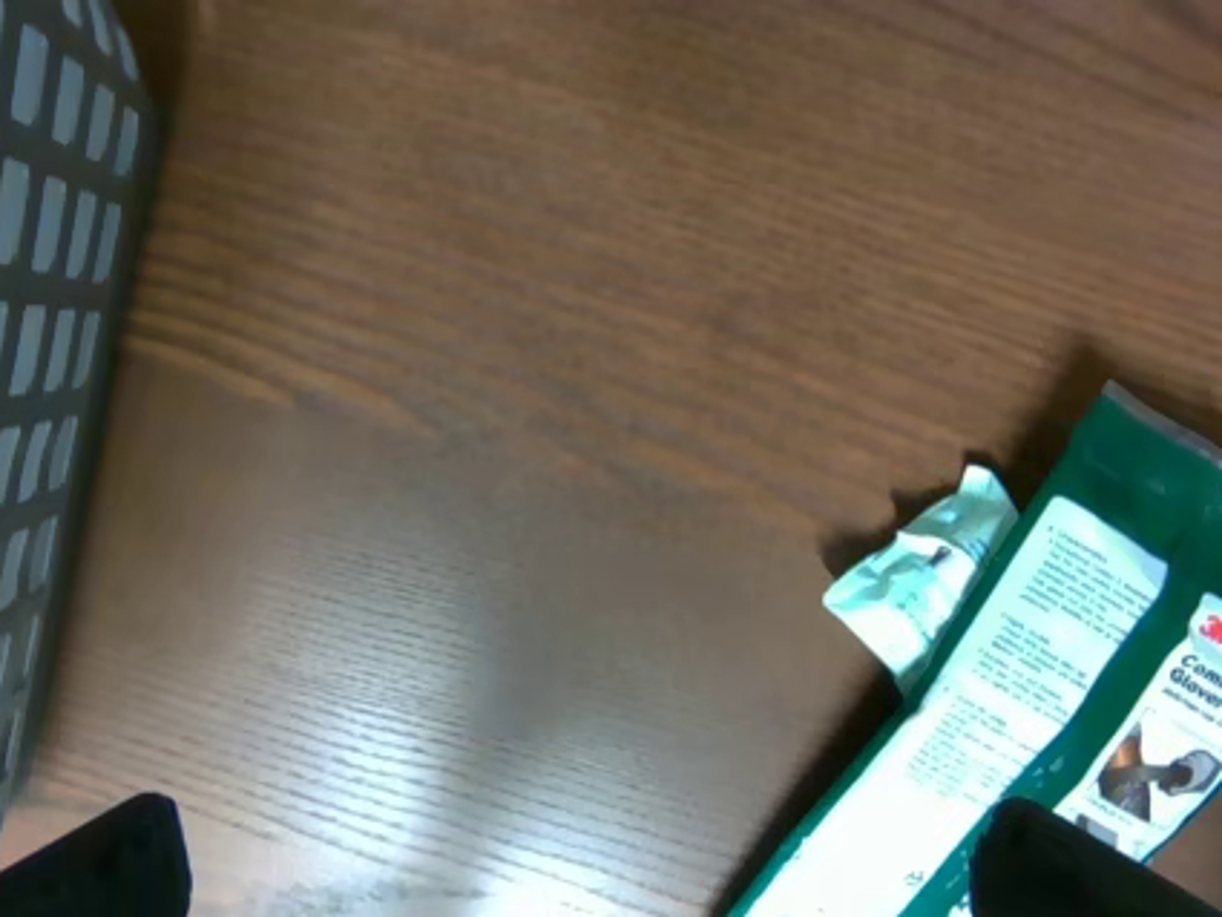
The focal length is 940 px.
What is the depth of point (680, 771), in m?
0.393
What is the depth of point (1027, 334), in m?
0.369
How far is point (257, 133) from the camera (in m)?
0.352
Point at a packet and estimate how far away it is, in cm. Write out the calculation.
Position in the image: (895, 599)
Edges: (864, 643), (1014, 509)
Size in the image = √((1014 − 864)² + (643 − 509)²) = 201 px
Real size ≈ 7.7 cm
Depth = focal length × real size / size in the image = 940 × 7.7 / 201 = 36.0 cm
